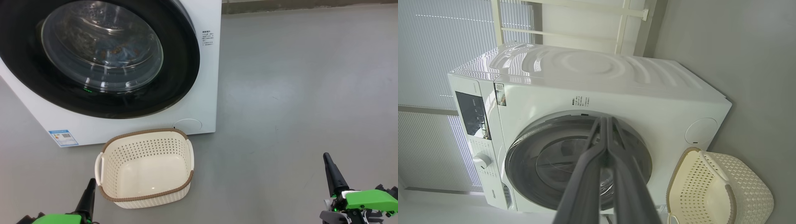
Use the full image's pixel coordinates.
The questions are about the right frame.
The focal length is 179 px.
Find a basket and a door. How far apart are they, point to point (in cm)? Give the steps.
Basket: pixel (750, 195), depth ~ 35.4 cm
Door: pixel (524, 151), depth ~ 50.2 cm
Gap across the image ~ 52.6 cm
Depth gap = 50.2 - 35.4 = 14.8 cm
Distance = sqrt(gap across the image**2 + depth gap**2) = sqrt(52.6**2 + 14.8**2) = 54.6 cm
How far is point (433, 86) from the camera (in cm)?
143.4
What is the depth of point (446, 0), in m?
1.165
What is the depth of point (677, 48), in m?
0.871
